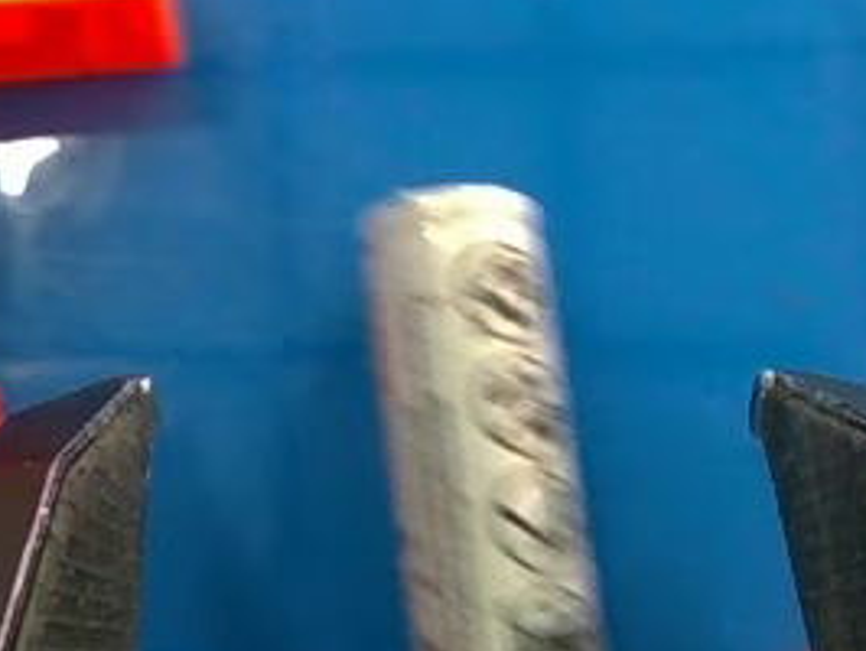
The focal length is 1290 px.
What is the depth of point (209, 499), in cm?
12.3
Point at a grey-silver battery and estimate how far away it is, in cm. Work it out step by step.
Pixel: (496, 506)
Edges: (400, 523), (583, 497)
Span in the image = √((583 - 400)² + (523 - 497)²) = 185 px
True span ≈ 1.6 cm
Depth = focal length × true span / span in the image = 1290 × 1.6 / 185 = 11.2 cm
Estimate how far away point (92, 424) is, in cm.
9.5
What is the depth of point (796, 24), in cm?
13.2
